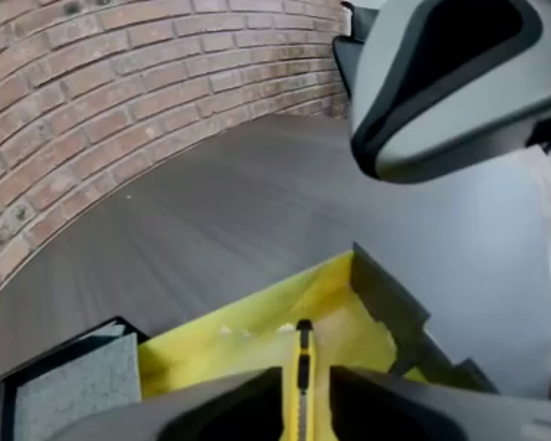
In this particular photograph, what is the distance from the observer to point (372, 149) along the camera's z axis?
75mm

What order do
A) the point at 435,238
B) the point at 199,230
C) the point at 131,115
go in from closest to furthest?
the point at 435,238 → the point at 199,230 → the point at 131,115

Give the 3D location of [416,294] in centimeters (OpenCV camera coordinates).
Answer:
(13.5, 6.8, 17.9)

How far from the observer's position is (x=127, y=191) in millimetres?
497

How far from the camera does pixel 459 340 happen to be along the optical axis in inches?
5.30

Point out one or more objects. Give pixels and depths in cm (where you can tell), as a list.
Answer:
- grey-lined lid [75,394]
- open yellow box [215,335]: 15.9 cm
- dark tabletop [257,212]: 32.6 cm

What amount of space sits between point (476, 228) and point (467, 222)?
14 mm

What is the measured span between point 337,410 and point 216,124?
74.9 centimetres

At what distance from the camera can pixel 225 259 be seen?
262 millimetres

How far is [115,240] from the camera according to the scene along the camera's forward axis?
343mm

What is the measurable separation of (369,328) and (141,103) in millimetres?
671

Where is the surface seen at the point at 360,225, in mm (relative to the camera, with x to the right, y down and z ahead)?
(107, 5, 268)

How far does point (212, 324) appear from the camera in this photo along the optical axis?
0.15 m

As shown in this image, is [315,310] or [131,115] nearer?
[315,310]

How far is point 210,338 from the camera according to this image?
158 millimetres

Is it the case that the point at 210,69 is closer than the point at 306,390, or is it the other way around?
the point at 306,390

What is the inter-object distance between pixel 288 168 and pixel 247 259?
0.747 ft

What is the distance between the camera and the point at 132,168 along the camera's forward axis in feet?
1.78
